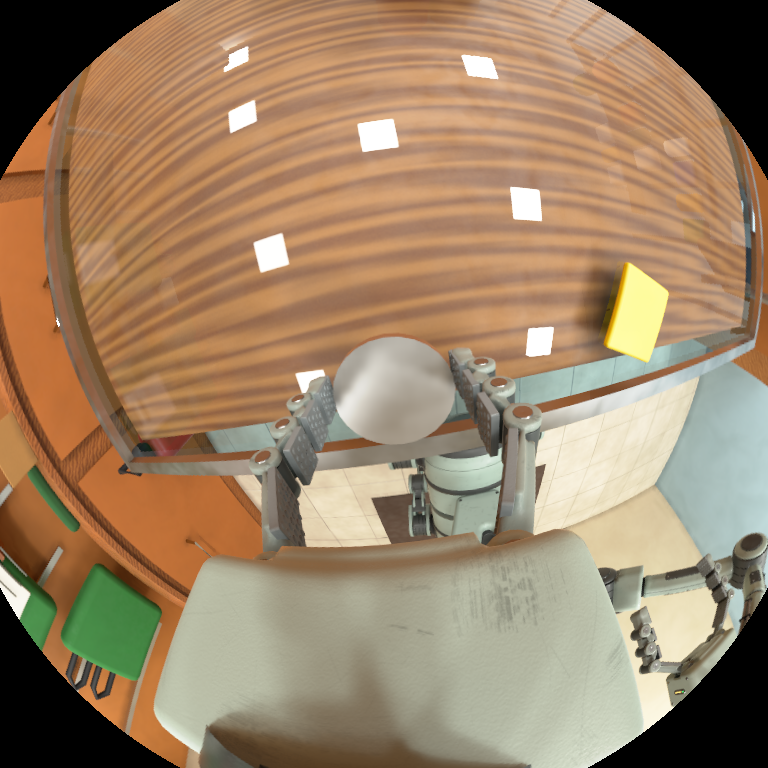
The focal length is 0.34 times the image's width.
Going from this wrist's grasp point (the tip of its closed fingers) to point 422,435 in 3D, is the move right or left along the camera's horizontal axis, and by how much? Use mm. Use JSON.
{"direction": "right", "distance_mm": 22}

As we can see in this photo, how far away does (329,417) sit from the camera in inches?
5.95

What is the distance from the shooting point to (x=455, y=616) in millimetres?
26

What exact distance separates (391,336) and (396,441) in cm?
7.3

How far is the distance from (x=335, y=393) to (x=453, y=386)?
73 millimetres

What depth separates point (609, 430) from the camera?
123.7cm

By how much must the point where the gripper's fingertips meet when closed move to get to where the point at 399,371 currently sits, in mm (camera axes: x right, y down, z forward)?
(5, -11, 3)

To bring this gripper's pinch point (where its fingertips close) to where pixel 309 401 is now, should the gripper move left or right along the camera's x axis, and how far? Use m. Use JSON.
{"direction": "left", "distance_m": 0.044}

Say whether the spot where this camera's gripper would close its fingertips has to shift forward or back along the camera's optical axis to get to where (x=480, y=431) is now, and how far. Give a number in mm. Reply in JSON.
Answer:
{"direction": "back", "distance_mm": 39}

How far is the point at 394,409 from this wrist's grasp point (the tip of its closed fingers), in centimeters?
2.0

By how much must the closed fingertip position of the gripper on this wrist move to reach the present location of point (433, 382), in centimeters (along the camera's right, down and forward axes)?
(2.6, -0.4, 0.6)

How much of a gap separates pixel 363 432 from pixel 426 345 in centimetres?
7.2

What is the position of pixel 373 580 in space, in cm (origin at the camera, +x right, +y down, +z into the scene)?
(-0.2, 3.3, 3.5)

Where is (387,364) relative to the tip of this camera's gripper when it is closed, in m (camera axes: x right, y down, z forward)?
(-0.002, -0.015, 0.001)

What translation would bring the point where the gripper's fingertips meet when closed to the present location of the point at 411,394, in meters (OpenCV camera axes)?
(0.013, 0.003, 0.010)

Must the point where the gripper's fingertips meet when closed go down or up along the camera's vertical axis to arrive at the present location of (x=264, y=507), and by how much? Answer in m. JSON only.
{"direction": "down", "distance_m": 0.037}

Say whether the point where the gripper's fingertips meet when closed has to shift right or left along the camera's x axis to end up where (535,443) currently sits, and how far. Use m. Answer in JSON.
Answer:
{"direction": "right", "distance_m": 0.051}

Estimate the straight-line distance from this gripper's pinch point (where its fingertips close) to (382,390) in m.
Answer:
0.01

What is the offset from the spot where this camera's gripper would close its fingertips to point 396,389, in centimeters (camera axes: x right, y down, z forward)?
(0.4, 0.0, 0.8)

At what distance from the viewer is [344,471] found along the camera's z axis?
4.563 ft
